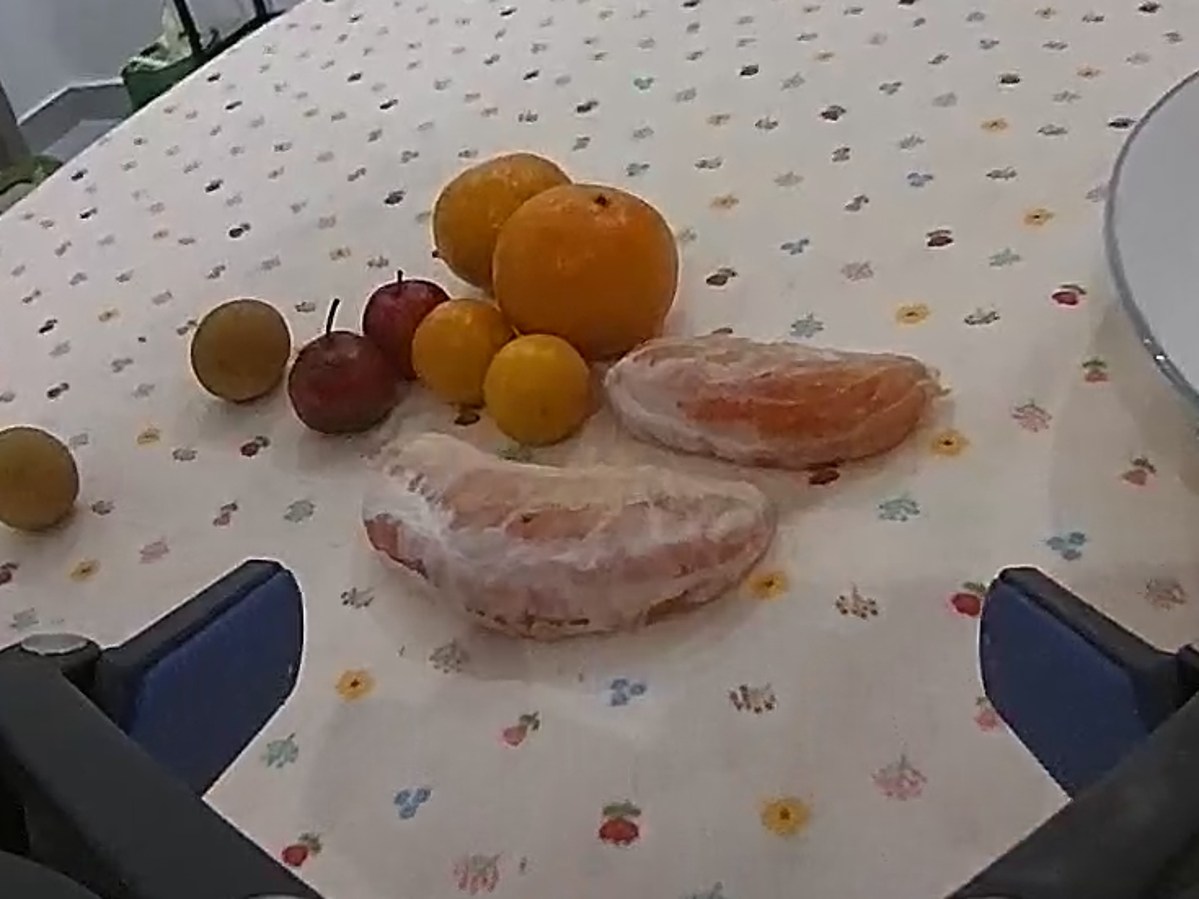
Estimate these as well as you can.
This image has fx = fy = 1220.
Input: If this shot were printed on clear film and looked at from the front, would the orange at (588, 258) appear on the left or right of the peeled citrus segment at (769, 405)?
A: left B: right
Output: A: left
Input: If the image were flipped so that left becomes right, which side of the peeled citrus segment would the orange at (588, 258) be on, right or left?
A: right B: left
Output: A: right
